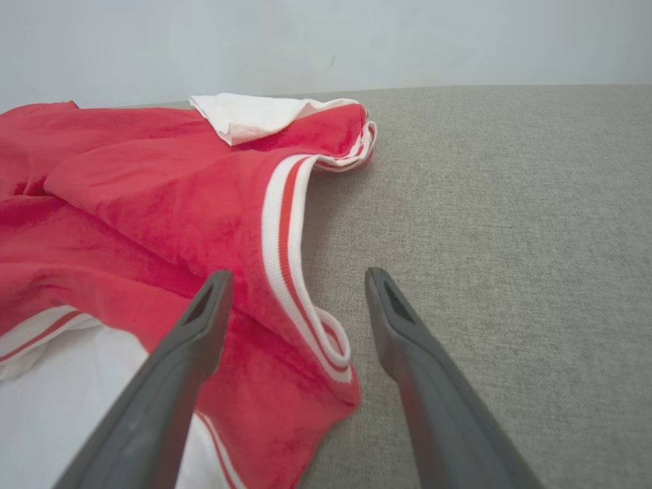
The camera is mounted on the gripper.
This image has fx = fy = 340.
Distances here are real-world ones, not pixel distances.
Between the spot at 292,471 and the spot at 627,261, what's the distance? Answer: About 16.4cm
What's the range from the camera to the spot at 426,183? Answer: About 19.9cm
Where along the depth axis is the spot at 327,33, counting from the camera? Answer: About 48.8cm
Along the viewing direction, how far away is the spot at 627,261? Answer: About 14.7cm
